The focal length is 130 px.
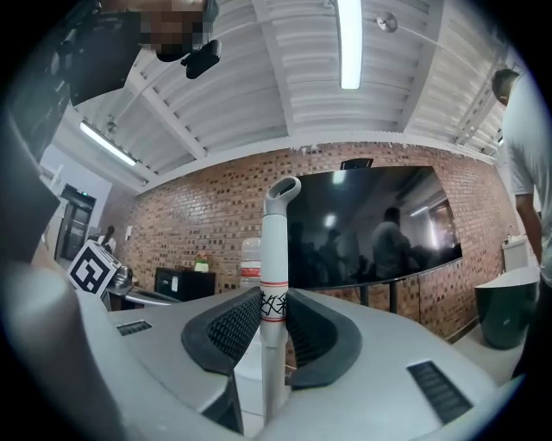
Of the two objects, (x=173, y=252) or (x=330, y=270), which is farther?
(x=173, y=252)

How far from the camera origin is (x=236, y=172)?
63.02 inches

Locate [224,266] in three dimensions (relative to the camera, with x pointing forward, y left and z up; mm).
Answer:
(1222, 490, -469)

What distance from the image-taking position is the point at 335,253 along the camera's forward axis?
669 millimetres

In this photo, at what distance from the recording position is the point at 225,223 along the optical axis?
4.537ft

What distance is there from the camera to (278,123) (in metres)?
1.639

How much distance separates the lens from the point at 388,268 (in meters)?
0.555

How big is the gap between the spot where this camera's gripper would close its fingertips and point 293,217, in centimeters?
70.8

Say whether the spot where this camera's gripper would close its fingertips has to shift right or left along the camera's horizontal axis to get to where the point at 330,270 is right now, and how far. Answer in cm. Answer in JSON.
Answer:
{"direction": "right", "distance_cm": 31.9}

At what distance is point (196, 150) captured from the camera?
1.813 meters

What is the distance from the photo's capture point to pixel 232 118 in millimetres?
1516

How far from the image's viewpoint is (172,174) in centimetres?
205.4

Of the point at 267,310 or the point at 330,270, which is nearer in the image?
the point at 267,310

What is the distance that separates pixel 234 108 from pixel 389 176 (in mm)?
1903

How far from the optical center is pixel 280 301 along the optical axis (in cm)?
8.9

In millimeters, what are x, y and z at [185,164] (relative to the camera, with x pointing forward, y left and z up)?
(2056, 1638, 1051)

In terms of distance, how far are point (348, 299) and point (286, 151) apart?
5.642 ft

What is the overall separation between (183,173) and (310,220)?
230.2 centimetres

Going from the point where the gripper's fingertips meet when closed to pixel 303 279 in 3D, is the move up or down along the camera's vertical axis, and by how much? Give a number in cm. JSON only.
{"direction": "down", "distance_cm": 27.5}

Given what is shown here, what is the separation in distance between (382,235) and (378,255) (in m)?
0.119

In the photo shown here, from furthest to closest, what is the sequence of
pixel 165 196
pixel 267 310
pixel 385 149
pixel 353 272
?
pixel 165 196, pixel 385 149, pixel 353 272, pixel 267 310

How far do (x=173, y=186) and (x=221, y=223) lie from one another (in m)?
1.396

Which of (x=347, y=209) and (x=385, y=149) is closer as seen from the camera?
(x=347, y=209)

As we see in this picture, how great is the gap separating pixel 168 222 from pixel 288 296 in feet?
7.285

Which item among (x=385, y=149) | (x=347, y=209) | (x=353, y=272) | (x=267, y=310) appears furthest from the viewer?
(x=385, y=149)

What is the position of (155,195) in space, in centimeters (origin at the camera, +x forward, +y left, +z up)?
(199.8, 229.0, 47.1)

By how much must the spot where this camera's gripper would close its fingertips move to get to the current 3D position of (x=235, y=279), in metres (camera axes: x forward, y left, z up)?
(1.047, 0.351, -0.516)
